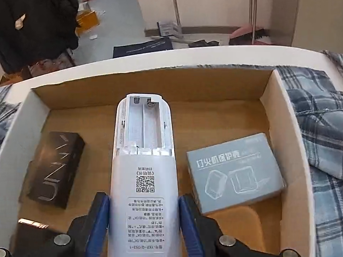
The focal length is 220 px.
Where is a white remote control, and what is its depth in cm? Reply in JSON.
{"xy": [142, 200], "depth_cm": 10.8}
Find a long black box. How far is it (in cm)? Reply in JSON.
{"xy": [57, 170], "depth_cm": 17.6}
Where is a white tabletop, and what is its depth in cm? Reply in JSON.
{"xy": [178, 56], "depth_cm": 25.3}
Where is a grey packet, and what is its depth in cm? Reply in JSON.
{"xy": [235, 177], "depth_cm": 13.8}
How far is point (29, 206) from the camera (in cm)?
18.3
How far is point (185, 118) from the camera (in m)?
0.191
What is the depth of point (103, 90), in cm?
20.1
